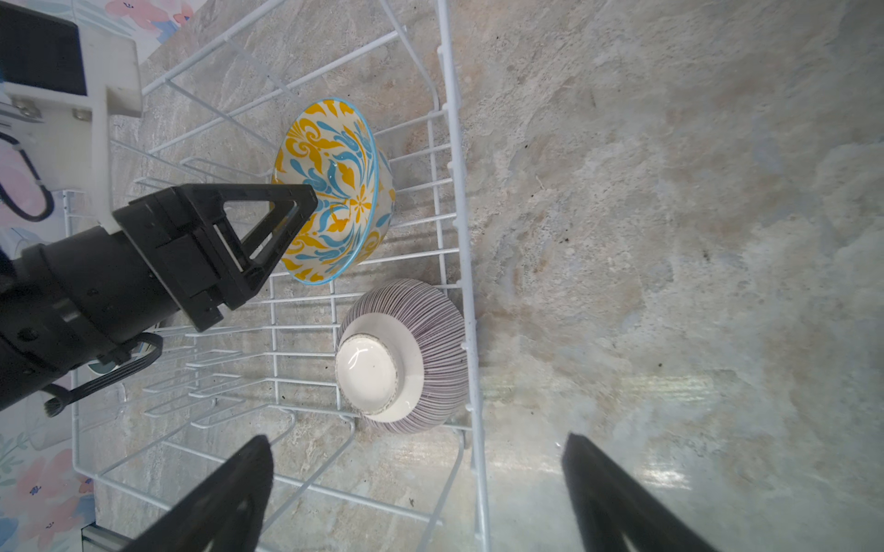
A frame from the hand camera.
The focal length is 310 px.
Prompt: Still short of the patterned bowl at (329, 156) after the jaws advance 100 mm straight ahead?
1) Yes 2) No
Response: 1)

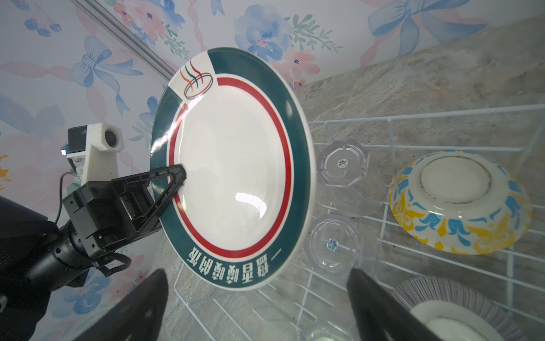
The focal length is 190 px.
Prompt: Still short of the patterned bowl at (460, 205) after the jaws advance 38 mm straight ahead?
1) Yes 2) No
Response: 1)

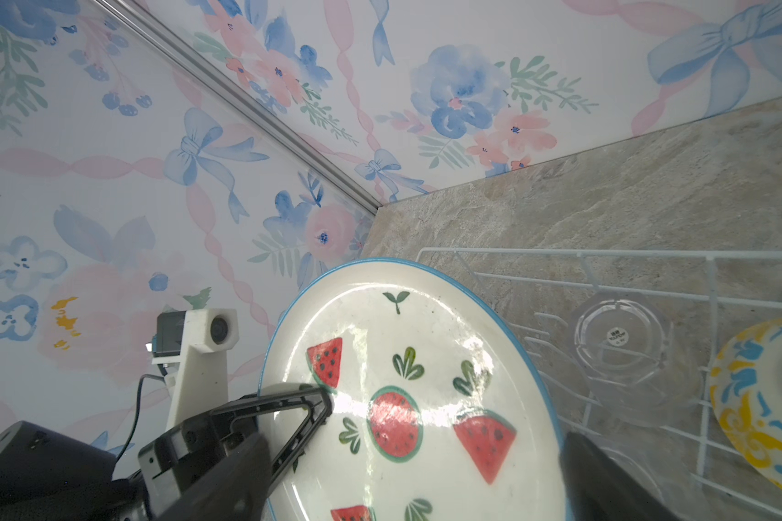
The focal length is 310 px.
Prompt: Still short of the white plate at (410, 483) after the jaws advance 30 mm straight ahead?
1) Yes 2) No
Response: 1)

